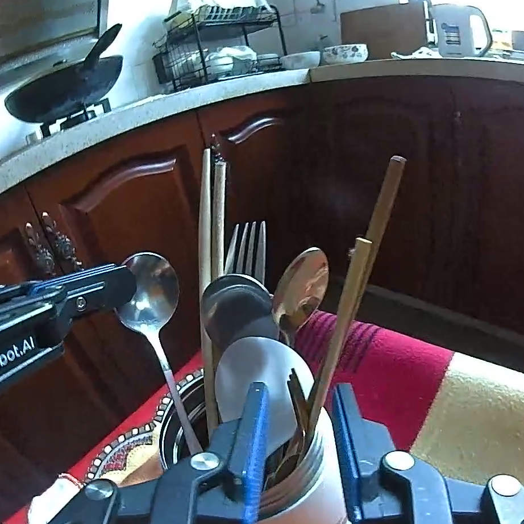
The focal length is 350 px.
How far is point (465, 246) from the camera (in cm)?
87.3
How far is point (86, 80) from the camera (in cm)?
56.4
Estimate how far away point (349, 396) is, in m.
0.110
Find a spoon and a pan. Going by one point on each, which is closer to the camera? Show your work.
Spoon: at (305, 280), depth: about 16.3 cm
Pan: at (65, 90), depth: about 55.1 cm
Compare the depths: 16.3 < 55.1
Answer: spoon
